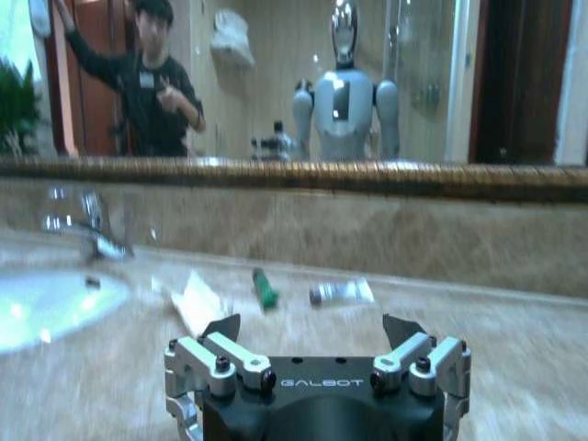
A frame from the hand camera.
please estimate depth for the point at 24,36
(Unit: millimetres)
Around 1386 millimetres.

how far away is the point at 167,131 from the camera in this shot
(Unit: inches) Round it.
Around 68 inches.

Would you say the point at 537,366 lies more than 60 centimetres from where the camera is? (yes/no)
No.

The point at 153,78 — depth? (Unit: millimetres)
Around 1657 millimetres.

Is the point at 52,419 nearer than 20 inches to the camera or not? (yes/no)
Yes.

